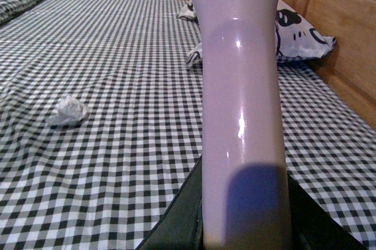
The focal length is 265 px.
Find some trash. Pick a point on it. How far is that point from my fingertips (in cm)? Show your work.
Where the fingertips would meet: at (233, 160), depth ≈ 10.0 cm
Trash: at (67, 110), depth ≈ 49.9 cm
Ahead = object depth - fingertip depth = 49.9 - 10.0 = 39.9 cm
Right of the fingertips ≈ -28.4 cm
Down from the fingertips ≈ -0.6 cm
Straight-line distance = √(ahead² + right² + down²) = √(39.9² + (-28.4)² + (-0.6)²) = 49.0 cm
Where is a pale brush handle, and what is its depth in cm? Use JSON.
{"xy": [241, 93], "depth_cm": 7.7}
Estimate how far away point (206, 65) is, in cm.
8.7
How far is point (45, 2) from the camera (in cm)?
122.7
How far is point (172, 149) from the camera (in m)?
0.468
